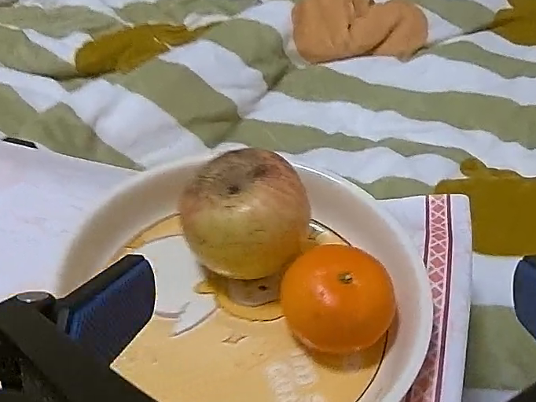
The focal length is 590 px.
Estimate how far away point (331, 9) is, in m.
0.89
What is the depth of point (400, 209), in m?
0.41
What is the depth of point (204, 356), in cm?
28.0
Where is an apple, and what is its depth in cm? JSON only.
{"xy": [244, 212], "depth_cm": 28.6}
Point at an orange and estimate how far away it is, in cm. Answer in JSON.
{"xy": [336, 293], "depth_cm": 27.3}
